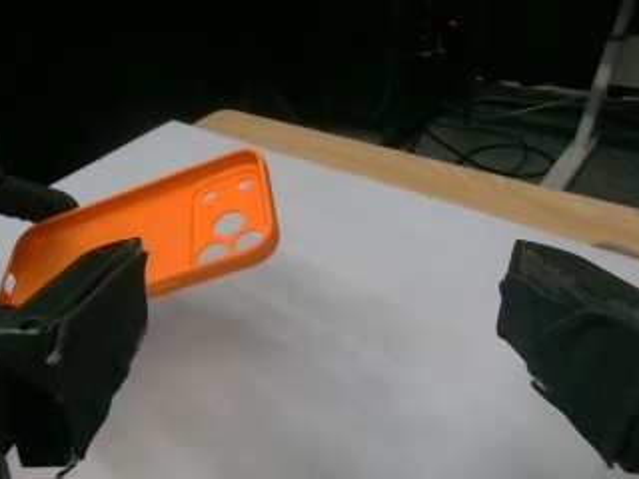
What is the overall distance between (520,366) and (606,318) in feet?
0.78

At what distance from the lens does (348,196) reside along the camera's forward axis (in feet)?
1.43

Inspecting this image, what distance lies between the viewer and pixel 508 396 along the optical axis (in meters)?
0.27

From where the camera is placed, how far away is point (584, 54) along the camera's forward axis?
6.194ft

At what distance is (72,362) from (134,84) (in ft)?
4.41

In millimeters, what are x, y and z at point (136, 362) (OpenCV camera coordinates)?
(-131, 88, 299)

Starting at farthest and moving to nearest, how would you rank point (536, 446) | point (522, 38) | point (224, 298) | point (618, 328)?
1. point (522, 38)
2. point (224, 298)
3. point (536, 446)
4. point (618, 328)

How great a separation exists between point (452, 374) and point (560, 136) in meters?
1.73

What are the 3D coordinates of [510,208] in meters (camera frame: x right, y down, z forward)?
(0.182, -0.030, 0.435)

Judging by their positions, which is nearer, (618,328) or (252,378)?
(618,328)

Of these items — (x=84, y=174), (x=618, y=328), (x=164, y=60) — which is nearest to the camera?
(x=618, y=328)

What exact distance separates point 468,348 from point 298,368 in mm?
112

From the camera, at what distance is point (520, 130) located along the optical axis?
5.870 feet

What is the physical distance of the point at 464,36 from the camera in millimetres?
1869

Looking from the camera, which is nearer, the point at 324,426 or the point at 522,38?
the point at 324,426

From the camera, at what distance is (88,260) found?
0.253 feet

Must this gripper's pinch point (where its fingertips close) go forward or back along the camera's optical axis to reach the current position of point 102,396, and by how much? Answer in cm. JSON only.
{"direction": "back", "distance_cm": 4.1}

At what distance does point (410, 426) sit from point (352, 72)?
5.045ft

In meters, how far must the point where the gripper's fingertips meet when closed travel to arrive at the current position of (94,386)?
0.06

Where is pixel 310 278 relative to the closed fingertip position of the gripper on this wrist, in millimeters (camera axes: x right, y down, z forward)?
(-6, 25, 239)

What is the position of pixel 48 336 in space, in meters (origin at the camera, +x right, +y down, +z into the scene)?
(-0.038, 0.014, 0.058)

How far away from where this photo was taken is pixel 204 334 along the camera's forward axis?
0.31 m

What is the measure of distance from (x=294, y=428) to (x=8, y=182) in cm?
21.7

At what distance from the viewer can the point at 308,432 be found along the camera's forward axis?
0.838 ft

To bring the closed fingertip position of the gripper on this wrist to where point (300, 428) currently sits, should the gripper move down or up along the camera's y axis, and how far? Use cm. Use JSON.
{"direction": "down", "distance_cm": 10.6}

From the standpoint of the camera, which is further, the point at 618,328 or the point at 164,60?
the point at 164,60

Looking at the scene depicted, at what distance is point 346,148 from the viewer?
551mm
